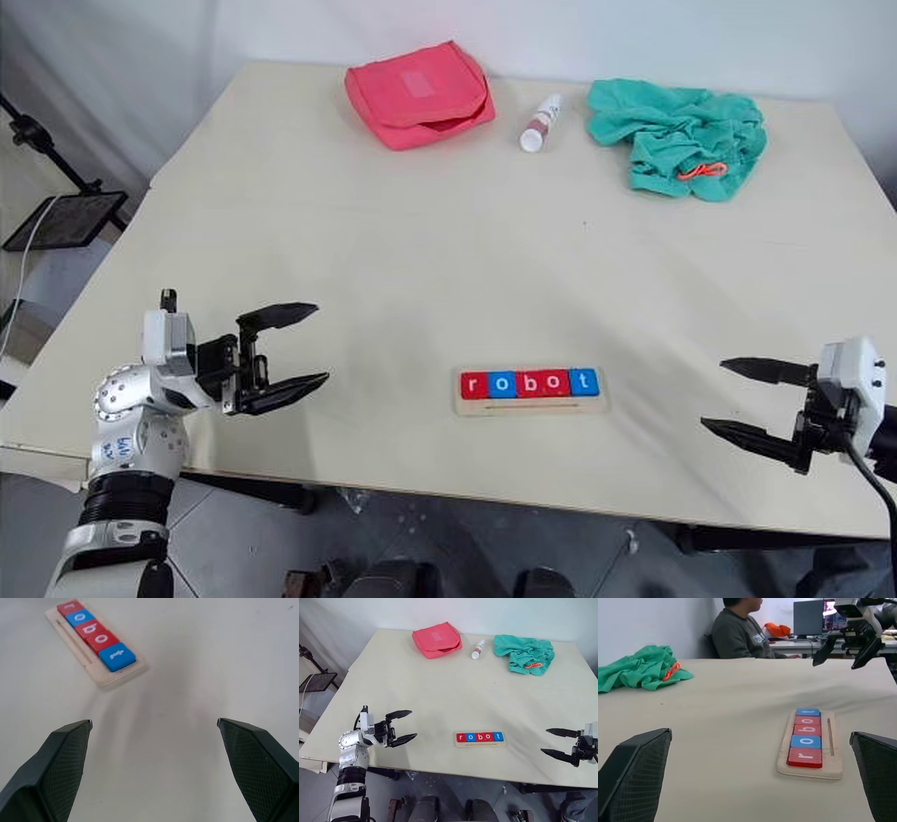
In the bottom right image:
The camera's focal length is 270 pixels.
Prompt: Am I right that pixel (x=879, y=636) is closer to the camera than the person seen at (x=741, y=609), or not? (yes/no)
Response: yes

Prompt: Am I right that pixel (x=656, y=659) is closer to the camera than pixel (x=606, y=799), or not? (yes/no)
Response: no

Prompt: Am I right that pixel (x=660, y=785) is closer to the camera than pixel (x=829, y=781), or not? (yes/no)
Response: yes

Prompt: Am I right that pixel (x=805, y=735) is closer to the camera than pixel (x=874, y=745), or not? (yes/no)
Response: no

